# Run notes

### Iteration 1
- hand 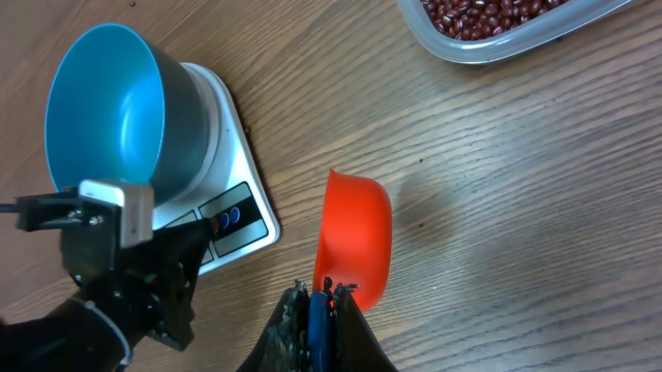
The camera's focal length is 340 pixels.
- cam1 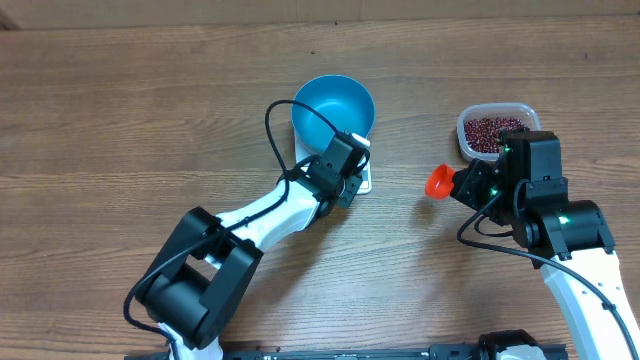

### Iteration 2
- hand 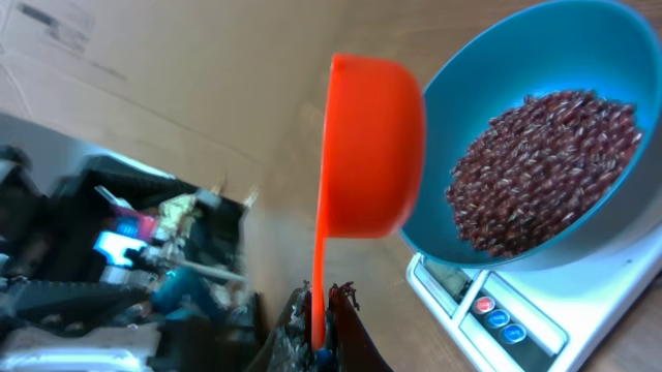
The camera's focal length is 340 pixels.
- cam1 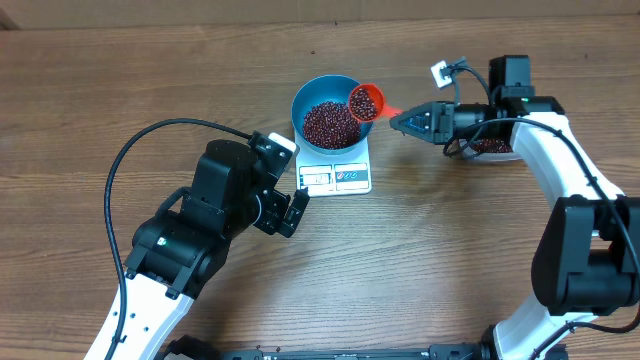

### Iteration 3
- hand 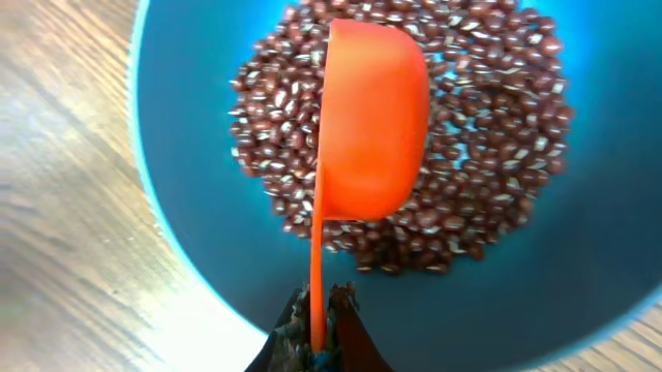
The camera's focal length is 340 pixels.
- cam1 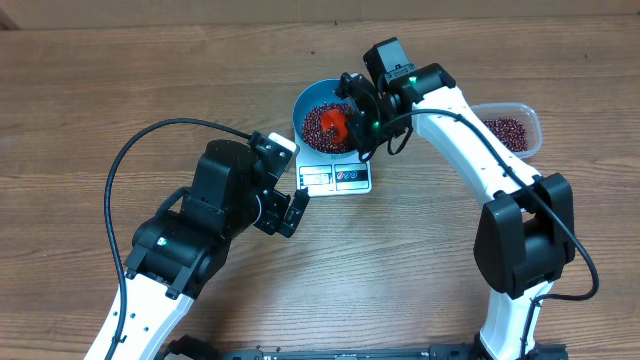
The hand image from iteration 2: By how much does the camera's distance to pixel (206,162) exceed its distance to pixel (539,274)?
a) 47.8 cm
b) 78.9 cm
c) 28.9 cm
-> b
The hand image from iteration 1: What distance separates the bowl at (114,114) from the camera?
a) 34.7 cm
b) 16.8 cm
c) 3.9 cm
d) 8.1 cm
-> a
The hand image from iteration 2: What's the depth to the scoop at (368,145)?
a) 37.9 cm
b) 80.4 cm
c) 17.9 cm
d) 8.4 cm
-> d
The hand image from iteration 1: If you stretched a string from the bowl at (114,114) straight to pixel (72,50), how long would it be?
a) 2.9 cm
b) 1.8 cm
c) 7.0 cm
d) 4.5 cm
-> c
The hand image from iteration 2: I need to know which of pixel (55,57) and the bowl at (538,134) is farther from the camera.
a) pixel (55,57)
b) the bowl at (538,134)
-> a
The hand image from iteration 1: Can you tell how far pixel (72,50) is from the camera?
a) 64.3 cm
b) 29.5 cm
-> b
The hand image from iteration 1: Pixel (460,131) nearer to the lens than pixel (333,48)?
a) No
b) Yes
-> b
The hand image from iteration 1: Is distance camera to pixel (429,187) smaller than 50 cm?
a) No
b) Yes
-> b
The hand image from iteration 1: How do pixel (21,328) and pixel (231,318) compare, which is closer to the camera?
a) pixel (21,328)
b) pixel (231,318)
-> a
